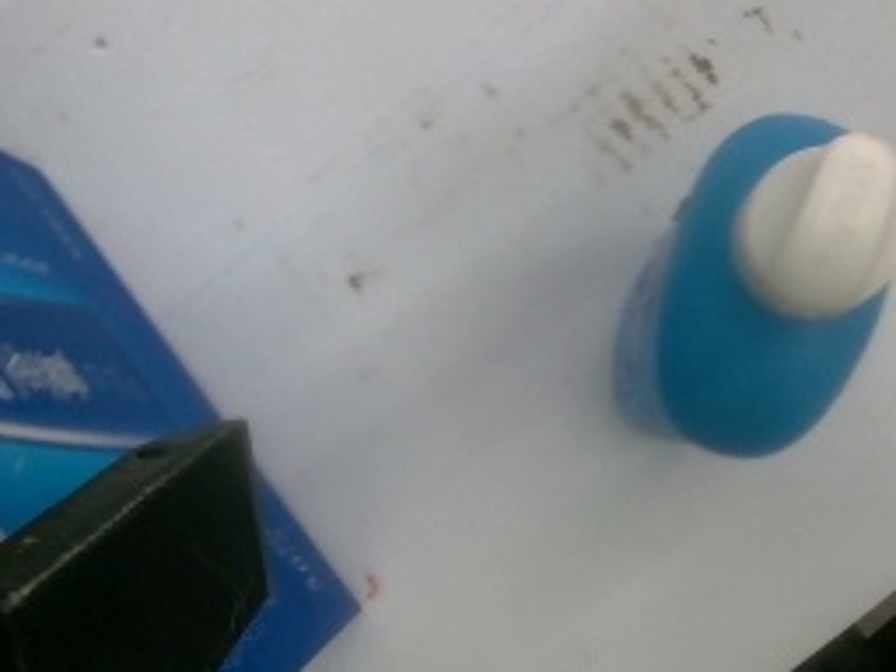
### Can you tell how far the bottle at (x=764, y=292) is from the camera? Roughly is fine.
16 cm

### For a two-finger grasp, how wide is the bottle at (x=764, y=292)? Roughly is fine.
5 cm

